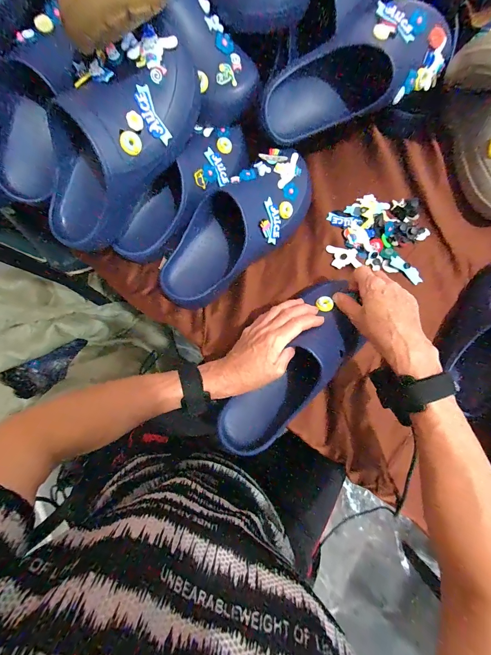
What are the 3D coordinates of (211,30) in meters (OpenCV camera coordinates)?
(-0.046, -0.406, 0.379)

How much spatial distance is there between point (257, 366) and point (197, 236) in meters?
0.234

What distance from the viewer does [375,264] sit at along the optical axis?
1.496ft

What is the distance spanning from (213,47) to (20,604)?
0.601 metres

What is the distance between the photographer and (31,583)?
176mm

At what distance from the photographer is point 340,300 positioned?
376 mm

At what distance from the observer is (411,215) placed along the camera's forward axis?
1.516 ft

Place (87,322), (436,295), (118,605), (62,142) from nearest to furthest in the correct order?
(118,605) < (62,142) < (436,295) < (87,322)

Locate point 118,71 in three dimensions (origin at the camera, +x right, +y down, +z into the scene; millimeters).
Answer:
(-149, -300, 325)

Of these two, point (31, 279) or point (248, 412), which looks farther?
point (31, 279)

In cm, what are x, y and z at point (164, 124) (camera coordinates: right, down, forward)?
(-10.1, -25.4, 34.6)

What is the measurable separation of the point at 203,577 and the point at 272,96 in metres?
0.550

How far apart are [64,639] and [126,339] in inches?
33.06

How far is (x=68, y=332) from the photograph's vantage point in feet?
2.794

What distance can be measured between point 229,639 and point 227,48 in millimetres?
629

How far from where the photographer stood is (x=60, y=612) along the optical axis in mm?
156

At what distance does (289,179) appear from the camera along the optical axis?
1.408ft

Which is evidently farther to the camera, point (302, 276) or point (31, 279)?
point (31, 279)

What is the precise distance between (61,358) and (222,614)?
910 mm

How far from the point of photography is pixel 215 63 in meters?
0.387

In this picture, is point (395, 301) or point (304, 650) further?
point (395, 301)

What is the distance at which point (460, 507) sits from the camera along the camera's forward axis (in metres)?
0.240

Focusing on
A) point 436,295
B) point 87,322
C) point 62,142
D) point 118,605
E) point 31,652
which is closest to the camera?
point 31,652
